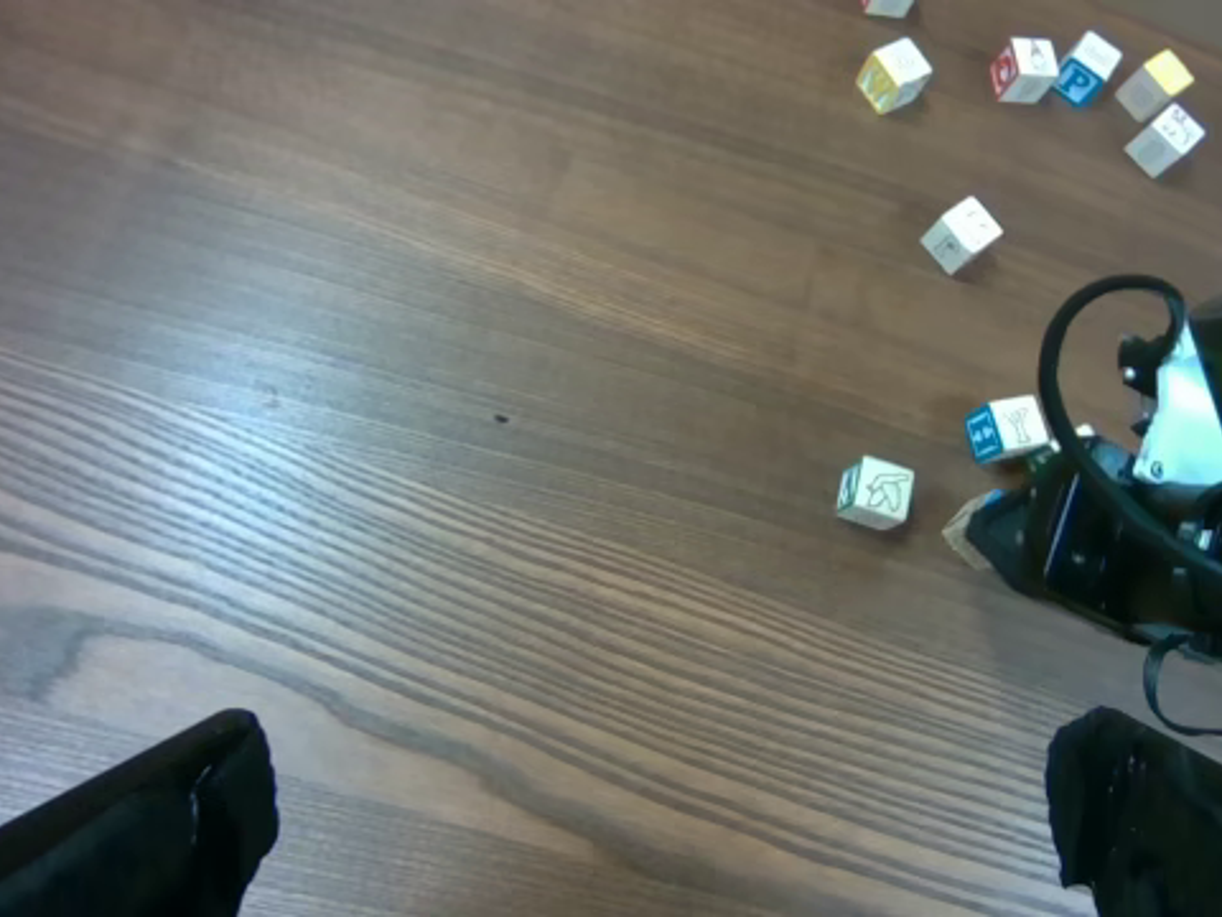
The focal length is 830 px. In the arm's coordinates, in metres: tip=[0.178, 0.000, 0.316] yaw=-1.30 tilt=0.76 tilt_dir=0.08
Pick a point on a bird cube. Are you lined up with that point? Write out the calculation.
Bird cube: pixel (874, 487)
Spot straight below the gripper: (556, 716)
Offset right in the image: about 0.161 m
Offset up in the image: about 0.118 m
Image right, in the arm's axes = (cos(yaw), sin(yaw)) = (cos(-1.30), sin(-1.30)) = (0.267, -0.964)
Image up, in the arm's axes = (-sin(yaw), cos(yaw)) = (0.964, 0.267)
Move = offset right * image right + offset up * image up = 0.161 * (0.267, -0.964) + 0.118 * (0.964, 0.267) = (0.157, -0.124) m
New position = tip + move = (0.178, 0.000) + (0.157, -0.124) = (0.335, -0.124) m
Distance to move = sqrt(0.157^2 + (-0.124)^2) = 0.200 m
Lined up (within 0.02 m)? 0.200 >= 0.02, so no
